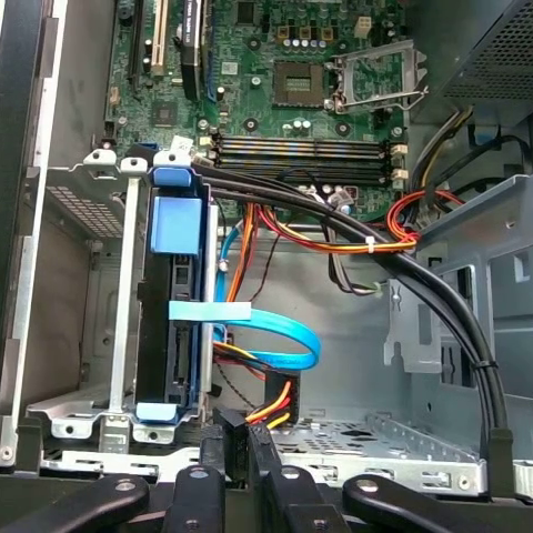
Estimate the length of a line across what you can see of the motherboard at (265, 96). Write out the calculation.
True size ≈ 24.6 cm
Edges: (110, 80), (406, 112)
Apparent size = sqrt((406 - 110)^2 + (112 - 80)^2) = 298 px
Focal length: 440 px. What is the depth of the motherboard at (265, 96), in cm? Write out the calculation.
Depth = focal length * true size / apparent size = 440 * 24.6 / 298 = 36.3 cm
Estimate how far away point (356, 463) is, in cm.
17.2
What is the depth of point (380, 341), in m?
0.345
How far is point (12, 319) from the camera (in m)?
0.185
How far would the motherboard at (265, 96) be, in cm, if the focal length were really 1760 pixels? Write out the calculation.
Depth = focal length * true size / apparent size = 1760 * 24.6 / 298 = 145.3 cm
